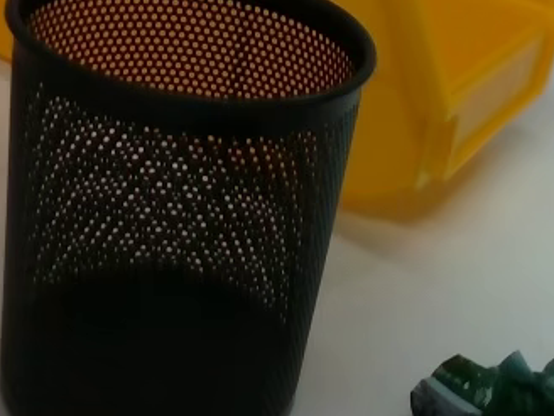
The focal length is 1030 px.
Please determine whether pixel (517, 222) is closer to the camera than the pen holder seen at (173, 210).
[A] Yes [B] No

[B] No

